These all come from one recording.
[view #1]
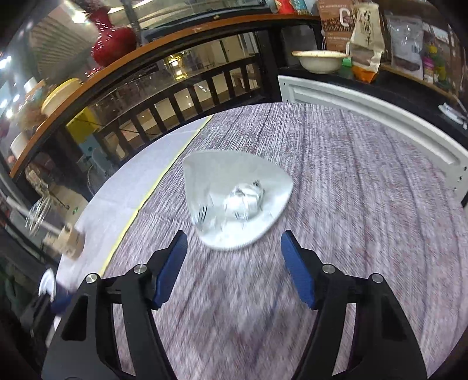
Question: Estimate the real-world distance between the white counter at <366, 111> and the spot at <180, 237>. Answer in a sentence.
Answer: It comes to 21.6 in.

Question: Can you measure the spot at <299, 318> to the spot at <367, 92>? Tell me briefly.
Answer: About 21.4 in apart.

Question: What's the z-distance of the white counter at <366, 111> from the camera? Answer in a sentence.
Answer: It's roughly 14.8 in from the lens.

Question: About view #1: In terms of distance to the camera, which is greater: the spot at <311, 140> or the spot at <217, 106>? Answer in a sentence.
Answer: The spot at <217, 106> is farther.

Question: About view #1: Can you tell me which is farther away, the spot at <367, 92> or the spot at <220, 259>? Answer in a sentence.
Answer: That would be the spot at <367, 92>.

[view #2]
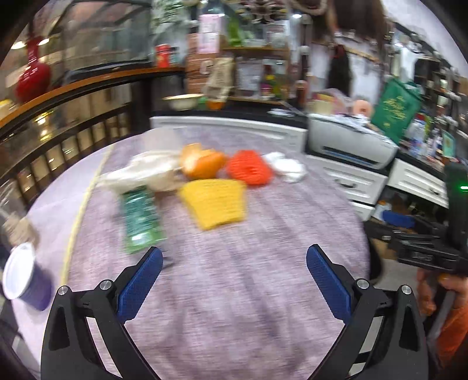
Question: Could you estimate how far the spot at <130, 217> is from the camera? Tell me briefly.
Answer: Approximately 7.1 in.

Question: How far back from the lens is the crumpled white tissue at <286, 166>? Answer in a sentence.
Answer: I'd estimate 13.9 in.

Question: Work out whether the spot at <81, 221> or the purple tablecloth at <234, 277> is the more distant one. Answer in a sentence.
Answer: The spot at <81, 221> is further.

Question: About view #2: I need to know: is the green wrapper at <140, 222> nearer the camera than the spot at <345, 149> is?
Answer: Yes

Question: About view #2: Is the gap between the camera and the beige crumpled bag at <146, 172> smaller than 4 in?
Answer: No

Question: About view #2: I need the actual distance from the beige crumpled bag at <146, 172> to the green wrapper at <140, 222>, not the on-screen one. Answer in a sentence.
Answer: I get 3.1 in.

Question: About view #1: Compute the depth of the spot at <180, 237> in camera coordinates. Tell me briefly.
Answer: Maybe 4.3 in.

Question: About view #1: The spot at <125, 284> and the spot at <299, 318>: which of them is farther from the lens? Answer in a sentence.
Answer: I'd go with the spot at <299, 318>.

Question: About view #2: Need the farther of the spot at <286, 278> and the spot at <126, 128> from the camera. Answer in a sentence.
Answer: The spot at <126, 128> is further away.

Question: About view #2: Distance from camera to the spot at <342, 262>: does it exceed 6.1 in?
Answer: Yes

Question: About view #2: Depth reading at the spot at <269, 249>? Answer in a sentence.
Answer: The depth is 8.6 in.

